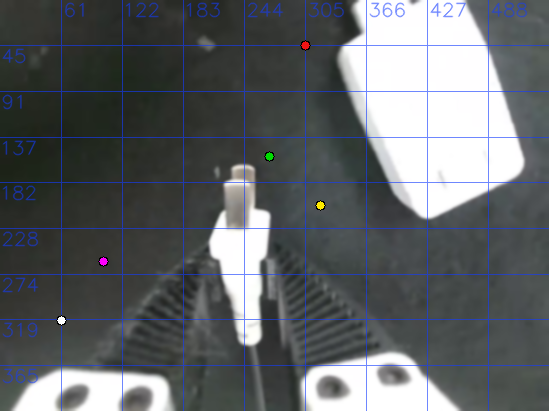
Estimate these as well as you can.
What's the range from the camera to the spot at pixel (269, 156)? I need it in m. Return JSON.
{"answer_m": 0.113}
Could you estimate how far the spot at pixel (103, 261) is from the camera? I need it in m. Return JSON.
{"answer_m": 0.120}
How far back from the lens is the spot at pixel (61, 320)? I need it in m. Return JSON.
{"answer_m": 0.125}
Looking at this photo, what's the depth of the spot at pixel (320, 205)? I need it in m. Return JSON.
{"answer_m": 0.118}
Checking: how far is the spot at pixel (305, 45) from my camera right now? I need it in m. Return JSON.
{"answer_m": 0.104}
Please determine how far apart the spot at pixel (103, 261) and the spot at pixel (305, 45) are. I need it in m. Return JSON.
{"answer_m": 0.087}
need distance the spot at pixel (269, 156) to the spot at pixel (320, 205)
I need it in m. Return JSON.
{"answer_m": 0.022}
